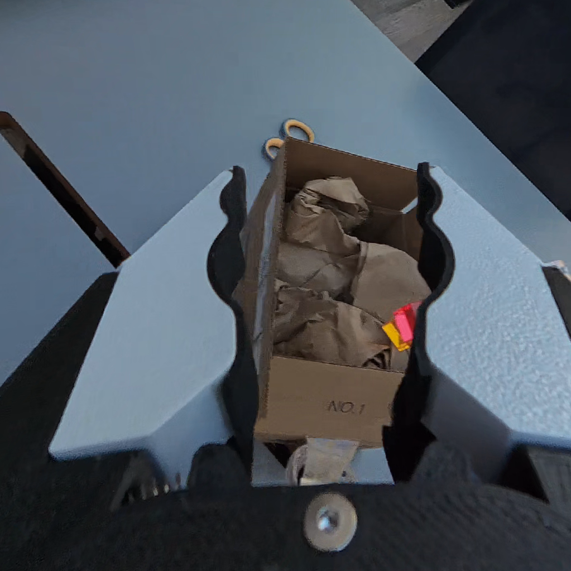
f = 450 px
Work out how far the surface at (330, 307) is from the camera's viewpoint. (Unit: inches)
Somewhere near 16.7 inches.
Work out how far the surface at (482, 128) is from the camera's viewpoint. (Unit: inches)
Somewhere near 32.1 inches.
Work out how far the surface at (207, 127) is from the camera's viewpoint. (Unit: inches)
Somewhere near 22.3 inches.
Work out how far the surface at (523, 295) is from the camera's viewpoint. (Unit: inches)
Somewhere near 3.2 inches.
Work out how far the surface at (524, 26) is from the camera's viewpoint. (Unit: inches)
Somewhere near 27.0 inches.
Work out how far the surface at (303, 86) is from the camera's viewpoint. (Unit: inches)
Somewhere near 25.0 inches.
